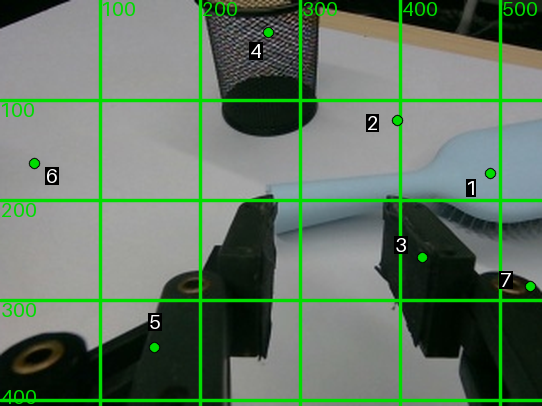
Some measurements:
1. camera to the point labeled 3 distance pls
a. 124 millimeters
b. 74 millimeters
b. 74 millimeters
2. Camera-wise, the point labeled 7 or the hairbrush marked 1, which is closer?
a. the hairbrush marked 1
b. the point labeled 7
b. the point labeled 7
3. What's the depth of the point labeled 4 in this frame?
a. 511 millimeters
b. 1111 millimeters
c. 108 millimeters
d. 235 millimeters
d. 235 millimeters
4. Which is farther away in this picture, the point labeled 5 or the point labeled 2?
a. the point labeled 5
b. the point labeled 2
b. the point labeled 2
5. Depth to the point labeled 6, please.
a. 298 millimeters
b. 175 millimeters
a. 298 millimeters
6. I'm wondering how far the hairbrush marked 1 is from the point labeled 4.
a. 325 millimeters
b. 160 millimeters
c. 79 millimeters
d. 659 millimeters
b. 160 millimeters
